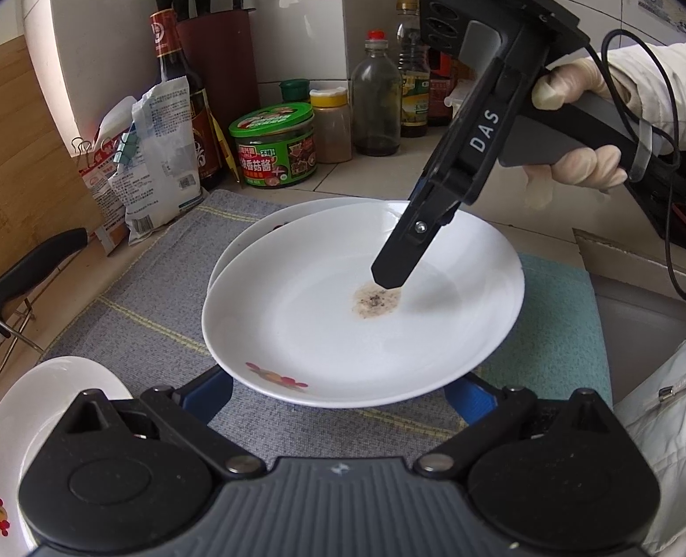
distance from camera to pixel (467, 301) (mm): 175
farther target (the teal cloth @ (559, 324), pixel (357, 128)): pixel (357, 128)
pixel (481, 122) vs pixel (113, 384) nearer: pixel (481, 122)
the teal cloth @ (559, 324) ↔ pixel (113, 384) distance (mm): 306
depth difference (pixel (233, 426) farther than pixel (198, 400)) (mm): 67
pixel (344, 311) range from camera (mm): 190
spatial distance pixel (357, 128) to pixel (198, 400) (mm): 402
